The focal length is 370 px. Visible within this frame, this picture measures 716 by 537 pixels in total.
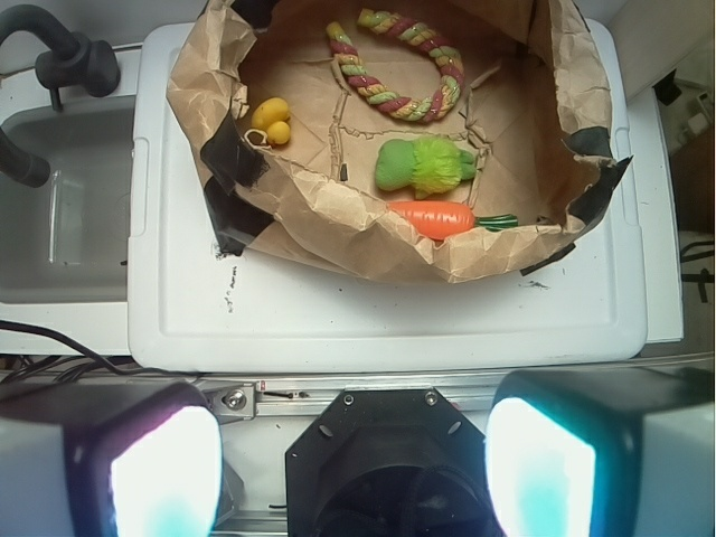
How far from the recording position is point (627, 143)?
0.290 meters

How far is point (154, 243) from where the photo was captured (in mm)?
293

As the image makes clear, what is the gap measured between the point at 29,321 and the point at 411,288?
0.332m

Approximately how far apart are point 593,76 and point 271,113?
0.214 meters

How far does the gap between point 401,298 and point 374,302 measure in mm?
21

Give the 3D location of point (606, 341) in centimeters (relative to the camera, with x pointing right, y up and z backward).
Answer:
(21.0, -5.4, -27.9)

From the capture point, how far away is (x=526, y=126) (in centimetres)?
29.7

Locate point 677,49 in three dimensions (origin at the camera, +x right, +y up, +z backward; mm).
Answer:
(244, 162, -229)

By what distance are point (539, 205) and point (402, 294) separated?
133 millimetres

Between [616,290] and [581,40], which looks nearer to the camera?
[581,40]

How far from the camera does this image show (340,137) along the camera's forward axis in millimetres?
301

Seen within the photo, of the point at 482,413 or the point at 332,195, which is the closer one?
the point at 332,195

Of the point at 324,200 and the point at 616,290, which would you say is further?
the point at 616,290

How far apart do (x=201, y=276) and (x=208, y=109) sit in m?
0.142

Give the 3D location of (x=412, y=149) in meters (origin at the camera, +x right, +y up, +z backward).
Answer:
(0.054, 0.093, -0.274)

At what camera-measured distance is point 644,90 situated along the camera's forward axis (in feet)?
0.905

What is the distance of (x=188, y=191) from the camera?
0.981ft

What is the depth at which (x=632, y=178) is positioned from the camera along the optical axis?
0.289 m

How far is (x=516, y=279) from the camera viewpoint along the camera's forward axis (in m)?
0.286

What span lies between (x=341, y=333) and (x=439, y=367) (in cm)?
7.9

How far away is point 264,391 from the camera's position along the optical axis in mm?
289
